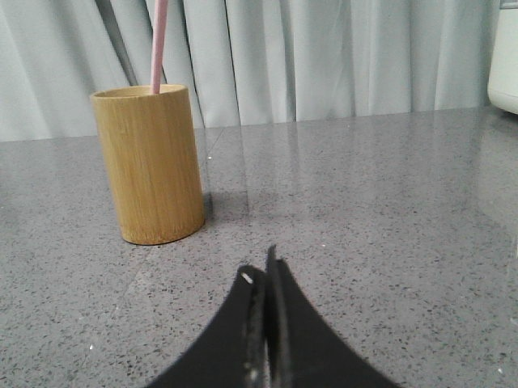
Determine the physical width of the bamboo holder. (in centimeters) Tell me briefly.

Roughly 8 cm.

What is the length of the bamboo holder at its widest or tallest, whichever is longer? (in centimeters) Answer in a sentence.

It measures roughly 15 cm.

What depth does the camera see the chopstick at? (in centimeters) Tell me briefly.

Looks like 29 cm.

